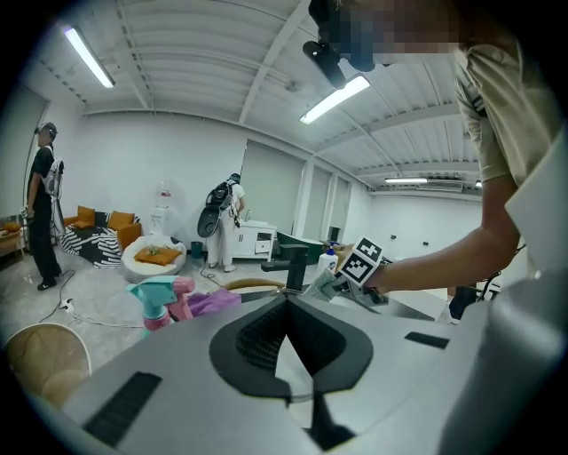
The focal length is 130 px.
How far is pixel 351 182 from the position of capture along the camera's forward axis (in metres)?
3.948

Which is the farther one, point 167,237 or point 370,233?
point 370,233

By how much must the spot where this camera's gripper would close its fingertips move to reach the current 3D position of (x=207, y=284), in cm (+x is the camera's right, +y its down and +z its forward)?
(-100.7, 69.6, 143.6)

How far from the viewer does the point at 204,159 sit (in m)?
2.155

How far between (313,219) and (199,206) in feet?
9.222

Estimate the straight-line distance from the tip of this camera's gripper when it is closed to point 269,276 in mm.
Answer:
2179

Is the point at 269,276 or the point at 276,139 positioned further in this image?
the point at 276,139

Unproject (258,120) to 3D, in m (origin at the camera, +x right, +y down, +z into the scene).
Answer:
(-0.489, -2.170, 2.239)

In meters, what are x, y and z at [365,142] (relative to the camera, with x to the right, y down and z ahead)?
(1.728, -1.799, 2.265)

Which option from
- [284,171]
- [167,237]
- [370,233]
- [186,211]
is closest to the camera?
[167,237]

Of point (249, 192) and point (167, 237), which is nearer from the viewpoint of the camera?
point (167, 237)

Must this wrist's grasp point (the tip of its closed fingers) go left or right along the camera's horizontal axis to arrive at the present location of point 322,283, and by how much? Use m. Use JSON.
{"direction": "right", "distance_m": 0.109}

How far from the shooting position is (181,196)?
2.061 metres

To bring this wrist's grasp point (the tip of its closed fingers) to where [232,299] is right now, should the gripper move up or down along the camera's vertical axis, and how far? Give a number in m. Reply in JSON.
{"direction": "down", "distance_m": 0.133}

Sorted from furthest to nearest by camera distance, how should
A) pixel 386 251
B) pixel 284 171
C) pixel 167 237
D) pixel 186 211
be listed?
pixel 386 251, pixel 284 171, pixel 186 211, pixel 167 237

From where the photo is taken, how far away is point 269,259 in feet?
8.536

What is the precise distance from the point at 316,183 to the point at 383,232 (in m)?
3.018

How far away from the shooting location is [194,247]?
213.3 cm

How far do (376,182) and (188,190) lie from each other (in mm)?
5464

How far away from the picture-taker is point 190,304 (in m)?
0.257

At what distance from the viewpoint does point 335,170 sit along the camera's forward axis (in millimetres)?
3630

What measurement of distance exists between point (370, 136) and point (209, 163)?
294.7cm

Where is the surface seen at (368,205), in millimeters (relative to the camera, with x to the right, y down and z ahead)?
(3287, -858, 4575)

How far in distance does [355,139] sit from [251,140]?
209.2 centimetres

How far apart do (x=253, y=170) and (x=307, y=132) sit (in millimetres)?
1416

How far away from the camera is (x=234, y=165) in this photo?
245.8 centimetres

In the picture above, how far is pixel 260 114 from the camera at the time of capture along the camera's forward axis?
6.682ft
